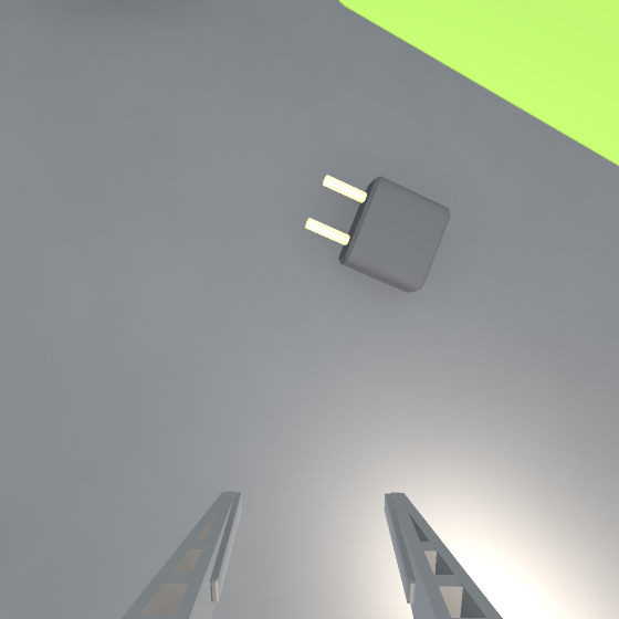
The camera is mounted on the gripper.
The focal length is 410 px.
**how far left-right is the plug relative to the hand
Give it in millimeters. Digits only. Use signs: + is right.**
29

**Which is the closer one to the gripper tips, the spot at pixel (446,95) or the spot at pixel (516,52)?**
spot at pixel (446,95)

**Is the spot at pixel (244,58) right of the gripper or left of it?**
left

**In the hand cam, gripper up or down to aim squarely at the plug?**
up

